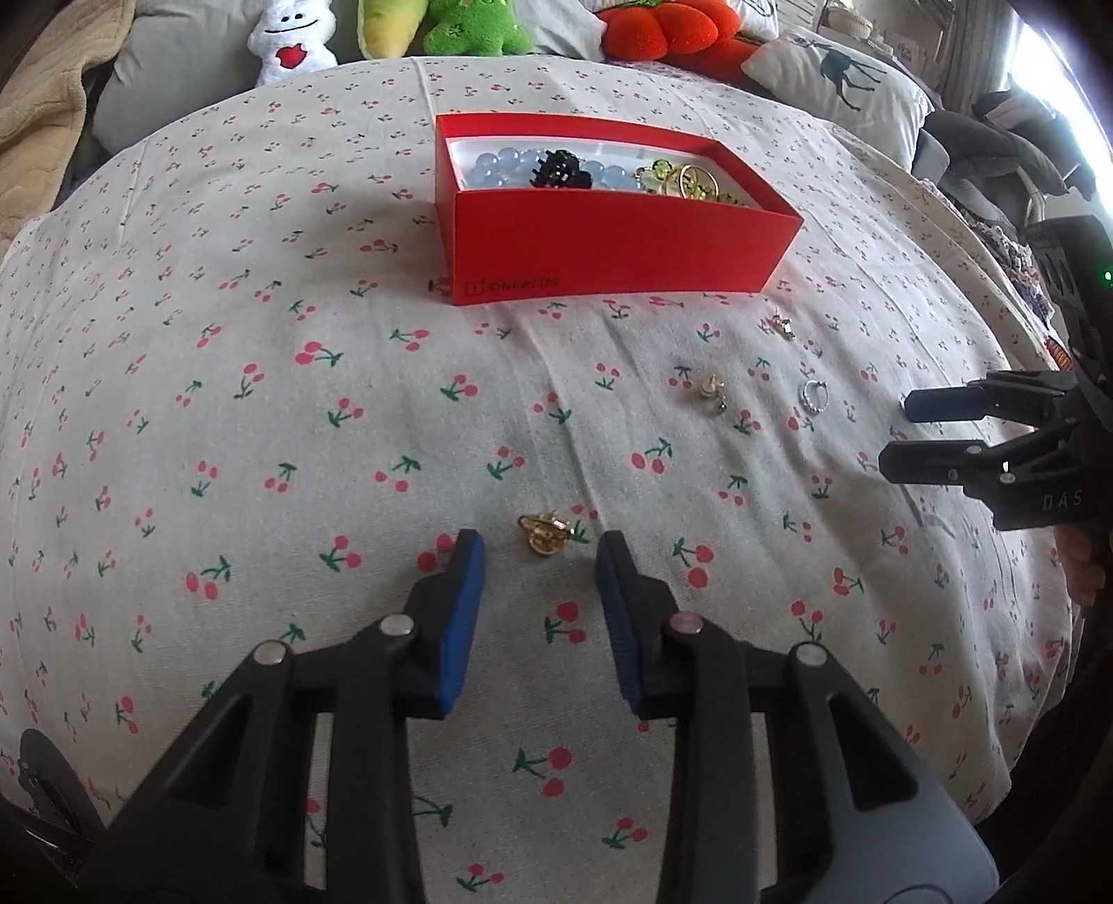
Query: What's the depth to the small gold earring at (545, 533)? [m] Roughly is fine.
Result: 0.13 m
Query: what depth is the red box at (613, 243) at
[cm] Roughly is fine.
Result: 17 cm
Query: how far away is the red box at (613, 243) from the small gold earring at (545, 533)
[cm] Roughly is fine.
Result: 12 cm
